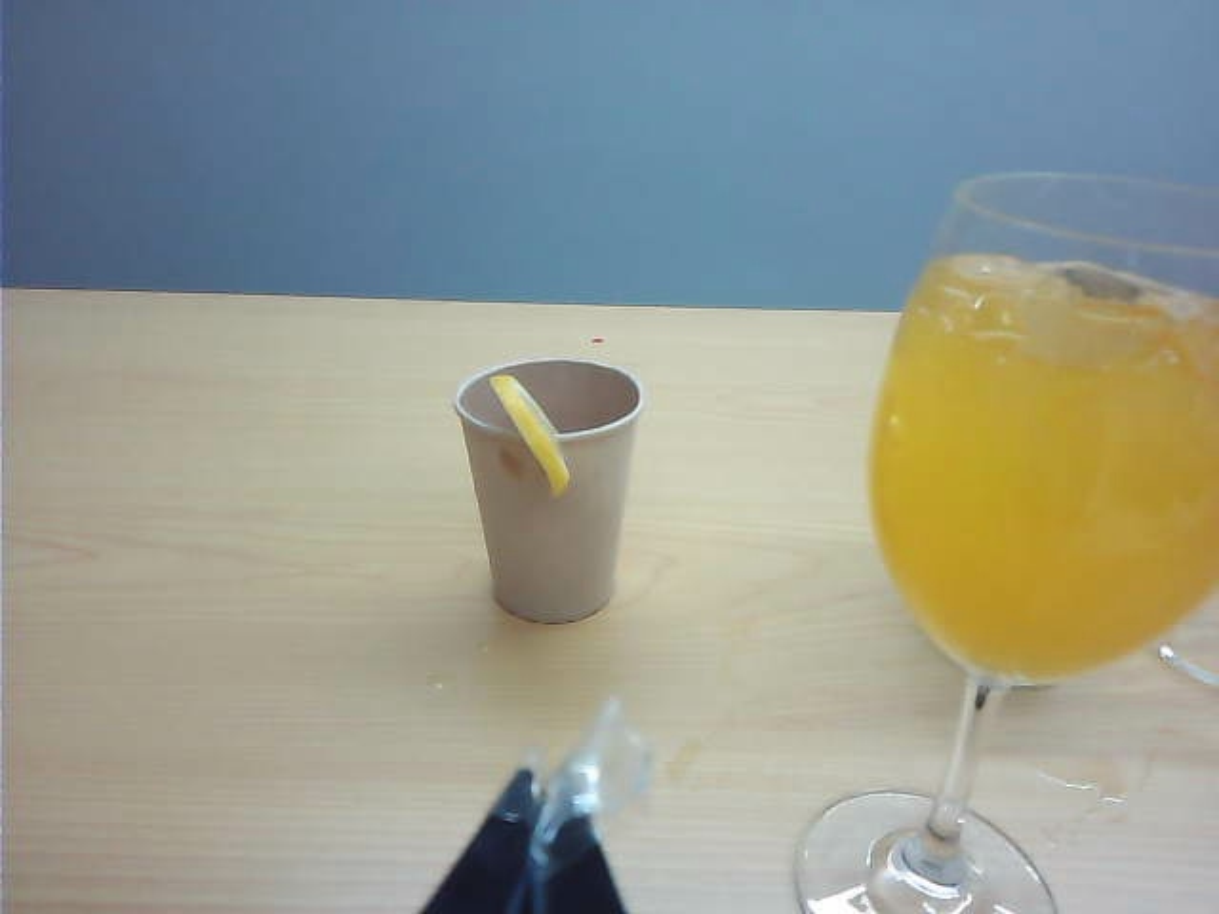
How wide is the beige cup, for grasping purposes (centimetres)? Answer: 5.9 cm
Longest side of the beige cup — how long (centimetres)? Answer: 10.9 cm
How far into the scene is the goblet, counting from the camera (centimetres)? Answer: 15.4 cm
